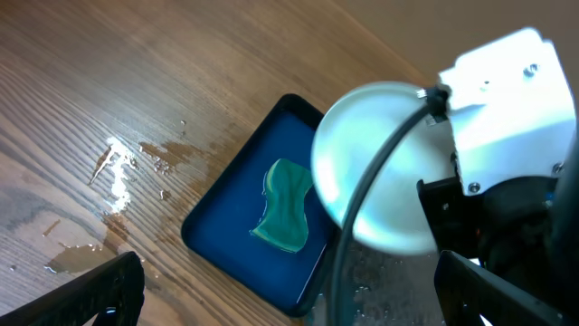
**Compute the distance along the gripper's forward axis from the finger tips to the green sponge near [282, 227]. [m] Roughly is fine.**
0.23m

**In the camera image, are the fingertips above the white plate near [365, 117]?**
No

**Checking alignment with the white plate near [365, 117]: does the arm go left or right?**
Right

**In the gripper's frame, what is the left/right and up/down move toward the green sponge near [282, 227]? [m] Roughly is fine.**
Left: 0.01m, down: 0.17m

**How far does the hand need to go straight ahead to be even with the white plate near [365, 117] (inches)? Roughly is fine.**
8in

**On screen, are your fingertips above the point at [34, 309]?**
Yes

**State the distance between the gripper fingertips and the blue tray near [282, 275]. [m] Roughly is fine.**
0.31m

